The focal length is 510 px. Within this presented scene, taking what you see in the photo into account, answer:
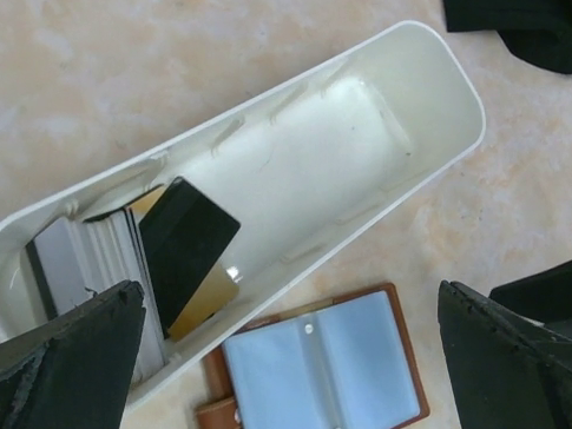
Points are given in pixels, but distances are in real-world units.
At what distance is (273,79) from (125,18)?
114mm

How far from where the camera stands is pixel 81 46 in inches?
13.34

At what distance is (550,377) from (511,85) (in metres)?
0.50

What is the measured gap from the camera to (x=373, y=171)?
41.6 centimetres

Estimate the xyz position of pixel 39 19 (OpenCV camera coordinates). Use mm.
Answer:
(-159, -126, 331)

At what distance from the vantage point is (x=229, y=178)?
35.8 centimetres

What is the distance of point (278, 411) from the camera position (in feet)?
1.05

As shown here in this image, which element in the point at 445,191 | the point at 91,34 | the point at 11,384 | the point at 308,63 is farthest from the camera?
the point at 445,191

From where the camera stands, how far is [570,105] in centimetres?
55.7

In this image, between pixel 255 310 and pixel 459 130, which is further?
pixel 459 130

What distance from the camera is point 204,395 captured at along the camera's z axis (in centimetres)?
31.6

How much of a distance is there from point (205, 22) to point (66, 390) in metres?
0.34

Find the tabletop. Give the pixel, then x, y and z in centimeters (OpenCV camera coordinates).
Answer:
(17,63), at (-16.7, -9.4, 31.8)

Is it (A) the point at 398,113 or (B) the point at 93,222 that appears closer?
(B) the point at 93,222

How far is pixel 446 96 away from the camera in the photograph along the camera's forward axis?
0.39m

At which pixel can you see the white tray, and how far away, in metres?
(335, 152), 0.403 metres

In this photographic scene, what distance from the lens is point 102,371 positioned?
0.12 metres

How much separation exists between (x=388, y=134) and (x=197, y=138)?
0.20 metres

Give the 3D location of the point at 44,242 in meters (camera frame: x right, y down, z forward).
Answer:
(-0.127, 0.015, 0.267)
